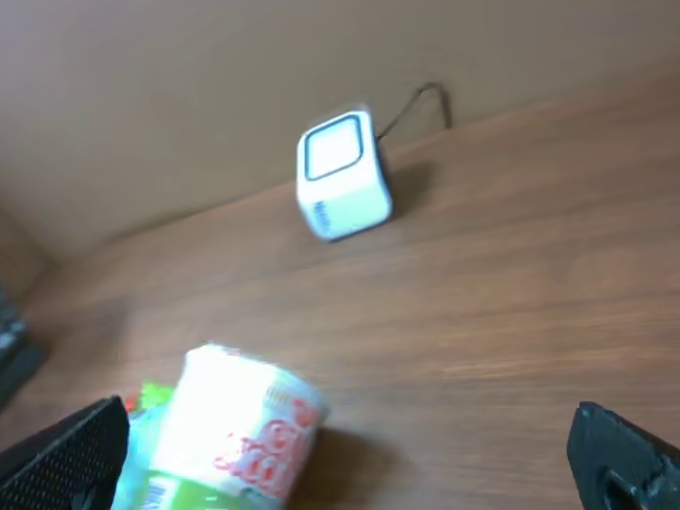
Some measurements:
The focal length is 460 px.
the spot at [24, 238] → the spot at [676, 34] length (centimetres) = 113.5
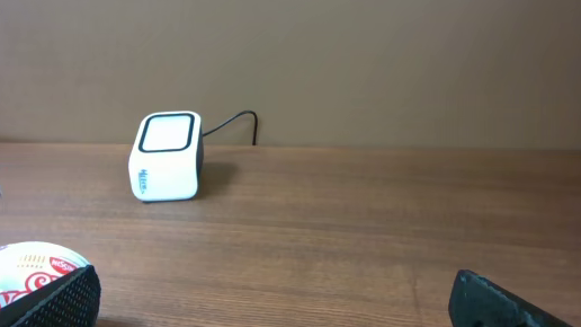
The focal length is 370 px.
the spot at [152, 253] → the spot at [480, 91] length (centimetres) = 51.8
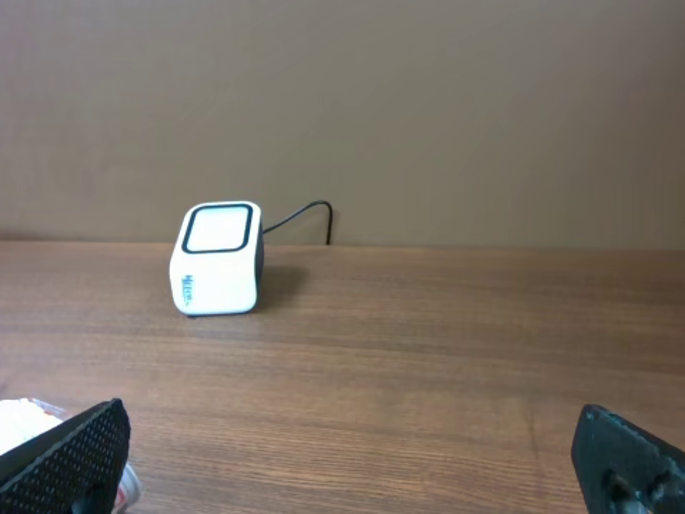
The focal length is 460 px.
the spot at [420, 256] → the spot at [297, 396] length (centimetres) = 28.7
